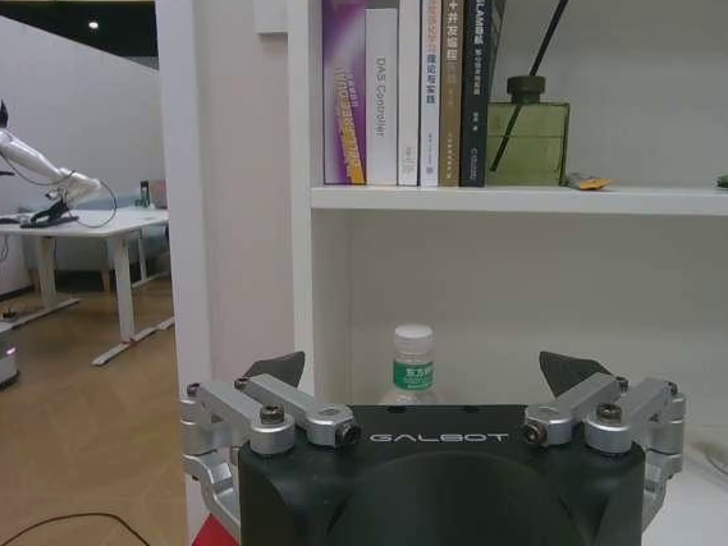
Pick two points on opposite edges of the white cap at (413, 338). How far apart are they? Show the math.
Real size ≈ 3.8 cm
Opposite edges: (394, 338), (433, 338)
Size in the image = 433 - 394 = 39 px
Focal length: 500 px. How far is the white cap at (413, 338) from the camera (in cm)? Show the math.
Distance = focal length × real size / size in the image = 500 × 3.8 / 39 = 48.7 cm
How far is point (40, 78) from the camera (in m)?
3.736
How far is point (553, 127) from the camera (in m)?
0.534
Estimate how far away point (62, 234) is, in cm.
273.8
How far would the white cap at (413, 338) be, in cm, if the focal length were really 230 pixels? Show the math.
Distance = focal length × real size / size in the image = 230 × 3.8 / 39 = 22.4 cm
